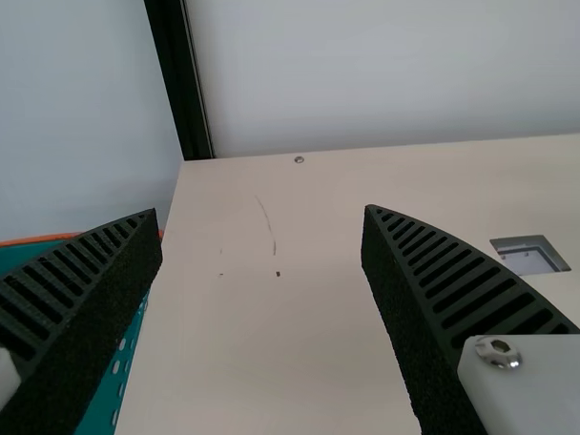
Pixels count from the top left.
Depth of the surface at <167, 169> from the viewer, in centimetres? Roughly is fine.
57 cm
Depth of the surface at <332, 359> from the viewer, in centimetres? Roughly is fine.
31 cm
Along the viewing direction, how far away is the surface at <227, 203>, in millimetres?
451 mm
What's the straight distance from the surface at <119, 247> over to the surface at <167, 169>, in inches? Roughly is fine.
19 in
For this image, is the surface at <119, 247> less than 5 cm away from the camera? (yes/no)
no
